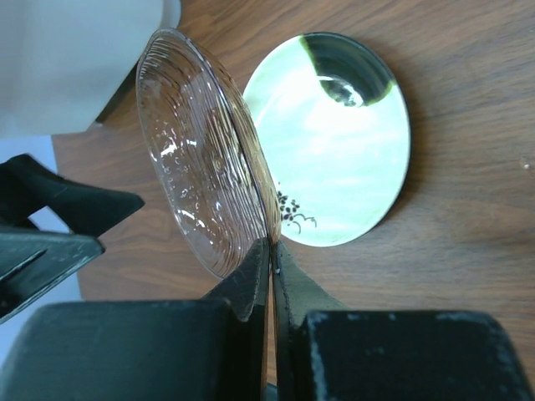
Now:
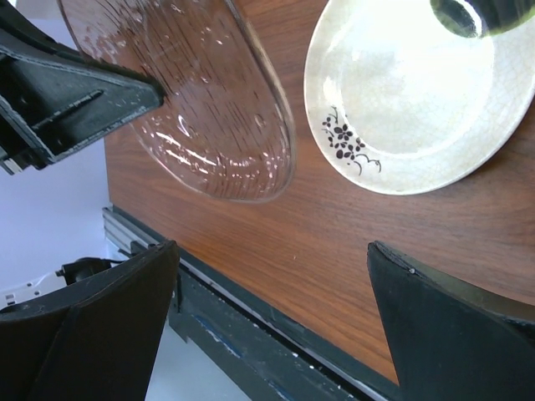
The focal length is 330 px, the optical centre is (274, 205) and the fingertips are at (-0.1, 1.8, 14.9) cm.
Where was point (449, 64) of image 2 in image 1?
[347, 130]
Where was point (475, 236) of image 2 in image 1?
[407, 269]
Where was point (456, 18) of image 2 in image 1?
[343, 95]
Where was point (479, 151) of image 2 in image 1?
[385, 196]
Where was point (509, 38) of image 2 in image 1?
[383, 105]
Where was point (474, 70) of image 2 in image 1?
[366, 131]
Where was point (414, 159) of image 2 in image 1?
[340, 211]
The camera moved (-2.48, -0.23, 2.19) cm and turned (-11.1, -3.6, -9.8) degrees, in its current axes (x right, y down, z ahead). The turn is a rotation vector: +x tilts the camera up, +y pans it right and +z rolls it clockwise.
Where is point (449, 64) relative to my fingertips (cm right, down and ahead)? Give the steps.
In image 1: (347, 130)
Lens distortion: small
Corrected for the turn = (347, 130) rotated by (11.1, 3.6, 9.8) degrees = (393, 74)
Shift in x = 393 - 449 = -56 px
Pixels from centre = 393 - 274 = 119 px
Depth = (focal length × move right - pixels from centre × move ahead) / shift = (330 × (-2.48) - 119 × 2.19) / (-56) = (-818.4 - 260.61) / (-56) = -1079.01 / (-56) = 19.3 cm
Right of the camera ≈ 10.4 cm
Down from the camera ≈ -8.4 cm
Offset = (right, down, depth) - fingertips = (10.4, -8.4, 19.3) - (-0.1, 1.8, 14.9) = (10.5, -10.2, 4.4) cm
Between the fingers? no
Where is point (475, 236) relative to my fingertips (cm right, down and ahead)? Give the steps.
In image 1: (407, 269)
Lens distortion: small
Corrected for the turn = (407, 269) rotated by (11.1, 3.6, 9.8) degrees = (420, 229)
Shift in x = 420 - 475 = -55 px
Pixels from centre = 420 - 274 = 146 px
Depth = (focal length × move right - pixels from centre × move ahead) / shift = (330 × (-2.48) - 146 × 2.19) / (-55) = (-818.4 - 319.74) / (-55) = -1138.14 / (-55) = 20.7 cm
Right of the camera ≈ 12.8 cm
Down from the camera ≈ 1.9 cm
Offset = (right, down, depth) - fingertips = (12.8, 1.9, 20.7) - (-0.1, 1.8, 14.9) = (12.9, 0.1, 5.8) cm
Between the fingers? no
